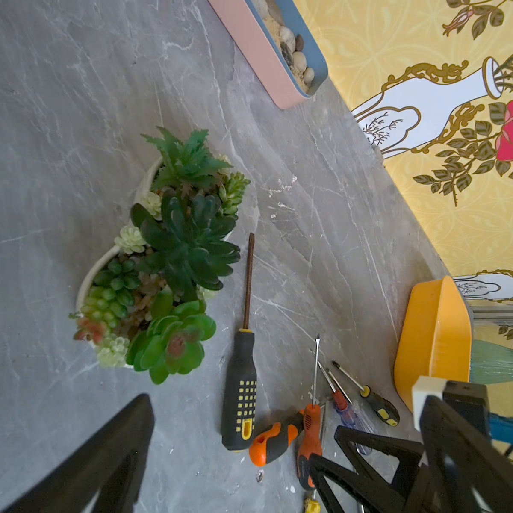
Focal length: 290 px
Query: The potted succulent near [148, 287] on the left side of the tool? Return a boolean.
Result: True
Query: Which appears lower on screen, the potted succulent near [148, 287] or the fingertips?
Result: The fingertips
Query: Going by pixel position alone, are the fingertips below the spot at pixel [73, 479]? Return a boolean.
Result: False
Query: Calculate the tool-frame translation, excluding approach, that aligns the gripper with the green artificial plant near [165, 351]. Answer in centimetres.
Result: Left 7.4 cm, down 4.7 cm
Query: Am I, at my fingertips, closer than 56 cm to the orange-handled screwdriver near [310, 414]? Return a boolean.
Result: True
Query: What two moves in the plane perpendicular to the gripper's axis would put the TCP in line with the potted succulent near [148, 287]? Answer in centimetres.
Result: Left 9.1 cm, down 2.1 cm
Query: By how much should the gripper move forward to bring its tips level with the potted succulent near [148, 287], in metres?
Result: About 0.100 m
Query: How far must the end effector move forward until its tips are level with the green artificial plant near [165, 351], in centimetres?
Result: About 7.2 cm
